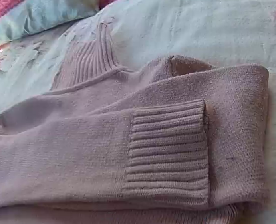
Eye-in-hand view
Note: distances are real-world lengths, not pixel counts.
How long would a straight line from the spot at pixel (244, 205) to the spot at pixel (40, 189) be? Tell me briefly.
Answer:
Around 20.4 cm.
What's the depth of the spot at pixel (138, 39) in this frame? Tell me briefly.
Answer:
Depth: 39.6 cm.
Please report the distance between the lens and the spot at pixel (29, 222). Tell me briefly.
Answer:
Somewhere near 23.0 cm.
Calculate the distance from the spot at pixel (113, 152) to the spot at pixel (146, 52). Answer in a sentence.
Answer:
That's roughly 18.7 cm.
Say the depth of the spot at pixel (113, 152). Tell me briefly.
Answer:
Roughly 23.3 cm.
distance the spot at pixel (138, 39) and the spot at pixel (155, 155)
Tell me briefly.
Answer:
Around 24.3 cm.
